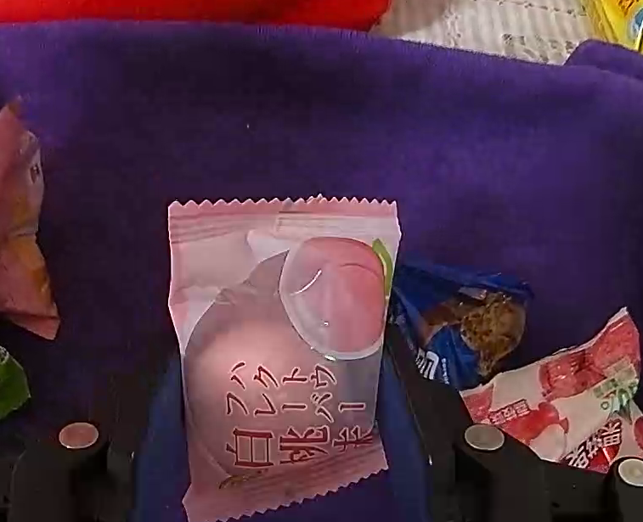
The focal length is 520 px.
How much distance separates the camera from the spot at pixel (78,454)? around 71 millimeters
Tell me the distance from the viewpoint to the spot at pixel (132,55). around 186 millimeters
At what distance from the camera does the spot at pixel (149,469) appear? around 78 millimeters
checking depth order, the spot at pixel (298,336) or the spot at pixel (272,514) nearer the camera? the spot at pixel (298,336)
